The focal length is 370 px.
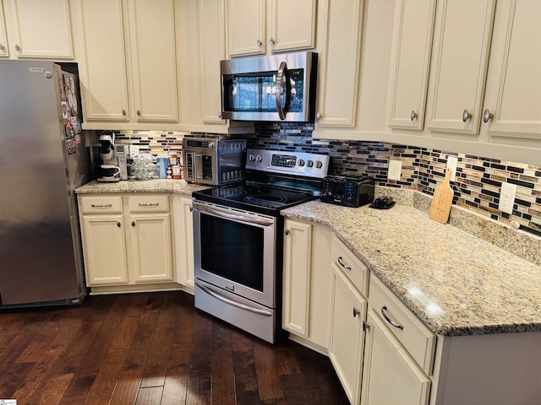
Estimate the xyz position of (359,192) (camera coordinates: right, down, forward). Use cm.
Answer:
(54, -6, 223)

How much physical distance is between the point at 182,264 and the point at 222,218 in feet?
2.45

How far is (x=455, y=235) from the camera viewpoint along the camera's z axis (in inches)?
68.9

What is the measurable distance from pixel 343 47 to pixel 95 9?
6.17 feet

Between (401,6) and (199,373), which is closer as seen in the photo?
(401,6)

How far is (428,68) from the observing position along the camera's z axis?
161cm

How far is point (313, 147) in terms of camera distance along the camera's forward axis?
2.68 meters

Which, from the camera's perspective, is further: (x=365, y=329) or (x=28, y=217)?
(x=28, y=217)

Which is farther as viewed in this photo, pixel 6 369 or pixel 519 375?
pixel 6 369

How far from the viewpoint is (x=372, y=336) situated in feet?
4.93

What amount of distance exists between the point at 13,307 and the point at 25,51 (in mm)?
1905

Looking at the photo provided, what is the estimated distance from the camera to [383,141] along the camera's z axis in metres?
2.03

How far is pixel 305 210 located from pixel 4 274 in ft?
7.43

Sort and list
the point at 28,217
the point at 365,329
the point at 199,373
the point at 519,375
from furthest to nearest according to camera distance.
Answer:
the point at 28,217, the point at 199,373, the point at 365,329, the point at 519,375

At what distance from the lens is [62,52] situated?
275cm

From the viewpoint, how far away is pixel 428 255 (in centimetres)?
150

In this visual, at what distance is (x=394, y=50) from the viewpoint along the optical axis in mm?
1865

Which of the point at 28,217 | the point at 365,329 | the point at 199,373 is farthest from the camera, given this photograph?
the point at 28,217

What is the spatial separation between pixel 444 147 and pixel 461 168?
0.50 meters

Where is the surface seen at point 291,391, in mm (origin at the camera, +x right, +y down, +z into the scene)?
(112, 1024, 2012)

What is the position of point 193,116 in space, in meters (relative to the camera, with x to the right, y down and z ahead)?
(-0.60, -0.68, 2.90)

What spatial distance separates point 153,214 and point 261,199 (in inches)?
38.2

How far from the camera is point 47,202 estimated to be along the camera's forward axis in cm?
266
